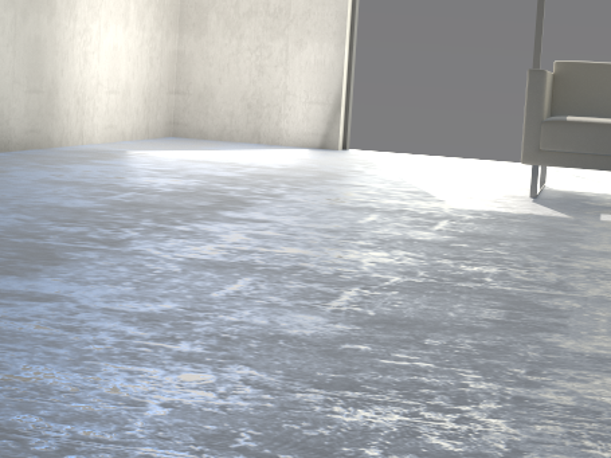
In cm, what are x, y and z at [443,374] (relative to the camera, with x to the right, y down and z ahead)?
(24, 25, 203)

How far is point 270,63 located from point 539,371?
20.4 ft

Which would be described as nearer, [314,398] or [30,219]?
[314,398]

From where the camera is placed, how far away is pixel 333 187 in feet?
17.5

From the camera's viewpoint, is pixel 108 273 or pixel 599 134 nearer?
pixel 108 273

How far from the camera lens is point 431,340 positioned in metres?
2.29

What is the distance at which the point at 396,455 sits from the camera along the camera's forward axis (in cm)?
158

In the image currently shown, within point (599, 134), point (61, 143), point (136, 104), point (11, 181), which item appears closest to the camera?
point (11, 181)

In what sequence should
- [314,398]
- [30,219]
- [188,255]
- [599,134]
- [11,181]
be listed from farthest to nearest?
[599,134] → [11,181] → [30,219] → [188,255] → [314,398]

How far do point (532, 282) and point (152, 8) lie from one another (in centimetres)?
524

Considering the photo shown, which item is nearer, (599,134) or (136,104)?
(599,134)

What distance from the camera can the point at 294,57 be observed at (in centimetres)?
807

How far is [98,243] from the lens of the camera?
3258mm

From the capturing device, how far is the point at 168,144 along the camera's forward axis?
7.55 m

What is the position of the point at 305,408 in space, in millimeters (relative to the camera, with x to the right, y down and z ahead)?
(1, 264, 1778)

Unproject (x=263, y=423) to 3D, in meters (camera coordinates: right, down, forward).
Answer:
(-0.06, 0.27, 1.69)

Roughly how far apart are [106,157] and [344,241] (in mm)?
2842

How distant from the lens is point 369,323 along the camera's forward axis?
2.42 metres

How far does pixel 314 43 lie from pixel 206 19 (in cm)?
79

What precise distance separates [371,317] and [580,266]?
1.11 meters

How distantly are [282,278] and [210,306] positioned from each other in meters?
0.42

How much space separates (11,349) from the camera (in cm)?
204

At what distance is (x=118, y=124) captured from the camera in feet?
24.5
